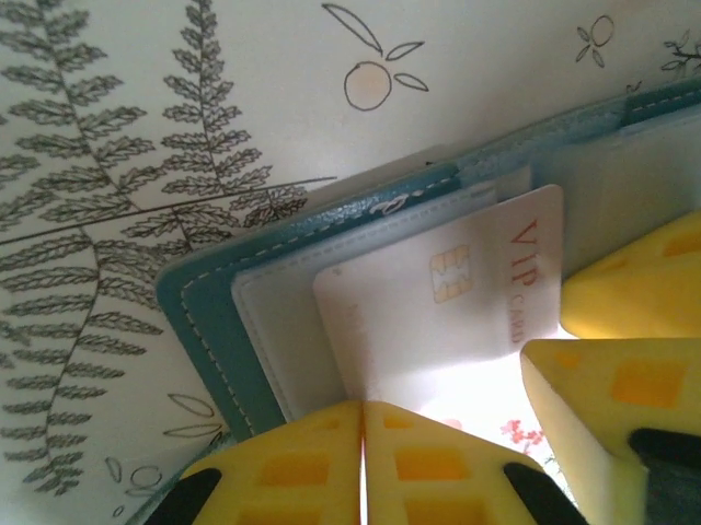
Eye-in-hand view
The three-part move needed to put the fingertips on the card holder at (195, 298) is 29 millimeters to the left, 34 millimeters up and 6 millimeters back.
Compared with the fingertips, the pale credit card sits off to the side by 16 millimeters to the right.
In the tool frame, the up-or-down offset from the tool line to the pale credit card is 26 millimeters up.
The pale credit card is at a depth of 89 millimeters.
